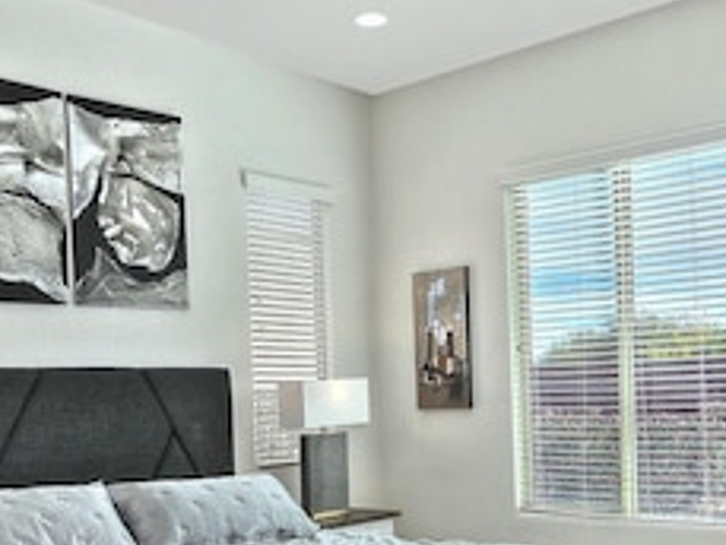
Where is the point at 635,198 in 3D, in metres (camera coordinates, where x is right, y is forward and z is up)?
(1.38, 5.00, 0.36)

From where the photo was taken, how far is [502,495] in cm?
536

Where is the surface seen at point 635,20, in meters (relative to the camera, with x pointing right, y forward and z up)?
(1.36, 5.04, 1.23)

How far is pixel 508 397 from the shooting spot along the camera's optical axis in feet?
17.7

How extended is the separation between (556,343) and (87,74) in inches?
105

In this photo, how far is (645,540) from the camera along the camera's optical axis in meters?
4.76

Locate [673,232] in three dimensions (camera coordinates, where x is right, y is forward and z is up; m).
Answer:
(1.52, 4.83, 0.18)

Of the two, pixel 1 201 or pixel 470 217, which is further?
pixel 470 217

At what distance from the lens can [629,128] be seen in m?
5.01

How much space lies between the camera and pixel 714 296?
15.2 feet

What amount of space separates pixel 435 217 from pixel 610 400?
1.53 metres

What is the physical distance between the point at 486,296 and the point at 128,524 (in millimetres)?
2399

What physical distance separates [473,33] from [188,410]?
2.38 m

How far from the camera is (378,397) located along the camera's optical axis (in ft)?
19.7

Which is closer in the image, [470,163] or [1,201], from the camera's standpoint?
[1,201]

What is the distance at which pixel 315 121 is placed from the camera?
5922mm

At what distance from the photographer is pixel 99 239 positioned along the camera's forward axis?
4.76m

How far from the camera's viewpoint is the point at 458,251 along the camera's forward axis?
570 cm

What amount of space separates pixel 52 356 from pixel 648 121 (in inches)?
120

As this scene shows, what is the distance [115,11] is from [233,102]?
2.56 feet
